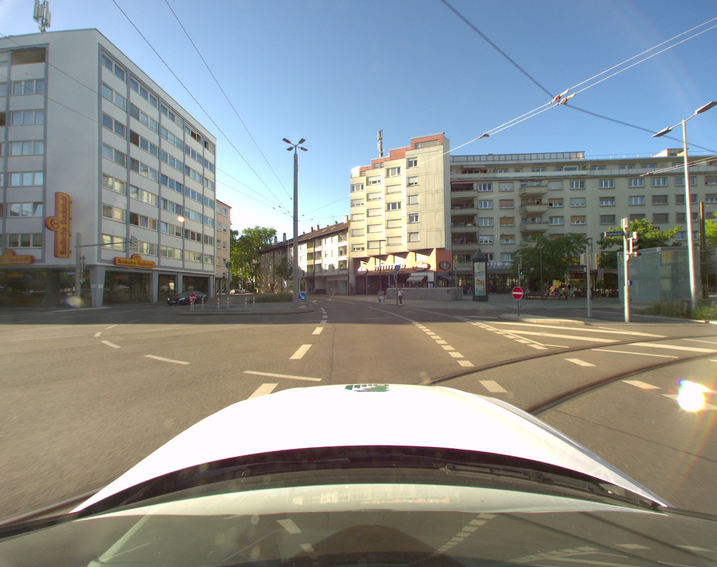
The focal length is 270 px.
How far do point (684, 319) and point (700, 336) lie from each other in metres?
4.68

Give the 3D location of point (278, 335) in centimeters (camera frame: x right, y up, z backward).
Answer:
(-279, -174, -884)

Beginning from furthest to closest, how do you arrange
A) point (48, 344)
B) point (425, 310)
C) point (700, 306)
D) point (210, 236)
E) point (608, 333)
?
point (210, 236), point (425, 310), point (700, 306), point (608, 333), point (48, 344)

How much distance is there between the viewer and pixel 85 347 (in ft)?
22.7

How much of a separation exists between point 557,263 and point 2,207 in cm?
5681

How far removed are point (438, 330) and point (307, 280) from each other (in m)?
55.6

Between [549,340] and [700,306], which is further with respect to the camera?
[700,306]

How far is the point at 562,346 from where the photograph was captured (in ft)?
23.1

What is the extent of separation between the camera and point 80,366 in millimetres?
5432

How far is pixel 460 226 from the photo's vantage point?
41.7 metres

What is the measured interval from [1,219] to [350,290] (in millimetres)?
41192

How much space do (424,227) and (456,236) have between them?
7275mm

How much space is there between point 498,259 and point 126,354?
147ft

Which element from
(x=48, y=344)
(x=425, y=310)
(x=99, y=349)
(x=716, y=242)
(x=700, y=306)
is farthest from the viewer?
(x=716, y=242)

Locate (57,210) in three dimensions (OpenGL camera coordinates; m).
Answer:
(-26.48, 6.06, -23.19)

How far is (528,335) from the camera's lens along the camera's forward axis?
8848 millimetres

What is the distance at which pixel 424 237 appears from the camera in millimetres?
39258

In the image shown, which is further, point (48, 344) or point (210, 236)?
point (210, 236)

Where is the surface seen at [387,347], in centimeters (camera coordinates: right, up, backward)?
(63, -171, -714)

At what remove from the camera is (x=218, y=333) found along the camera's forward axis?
925 centimetres

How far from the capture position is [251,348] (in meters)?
7.01

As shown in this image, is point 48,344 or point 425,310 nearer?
point 48,344

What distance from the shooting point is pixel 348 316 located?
1618 cm
